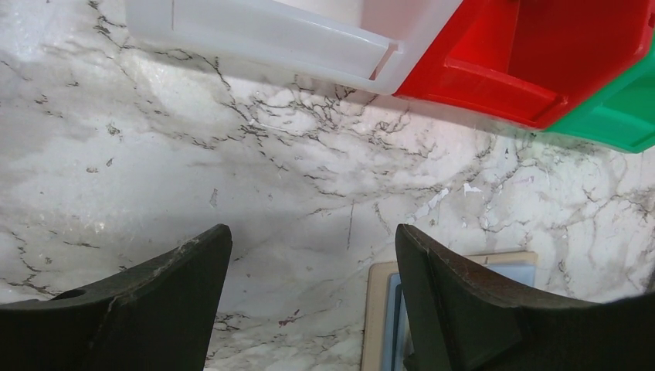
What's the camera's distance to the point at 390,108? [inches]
8.2 in.
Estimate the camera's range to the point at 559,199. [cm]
29.0 cm.
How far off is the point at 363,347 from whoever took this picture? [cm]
22.8 cm.
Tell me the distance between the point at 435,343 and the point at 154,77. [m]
0.160 m.
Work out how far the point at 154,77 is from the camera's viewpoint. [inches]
6.1 in.
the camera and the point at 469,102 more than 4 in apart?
Yes.
